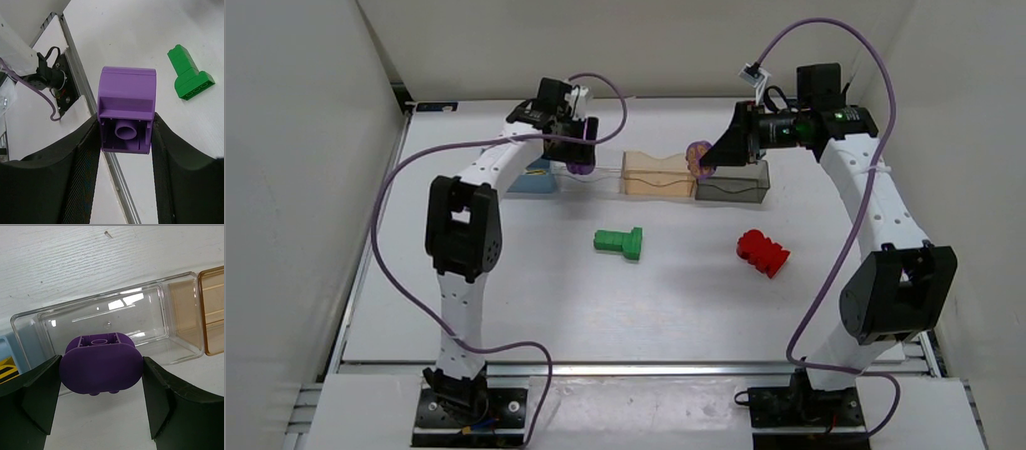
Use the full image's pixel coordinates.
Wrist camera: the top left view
What is the longest measurement of the lighter purple brick at <126, 95> (cm)?

5.4 centimeters.

How much is the width of the lighter purple brick at <126, 95> (cm)?

3.2 centimeters.

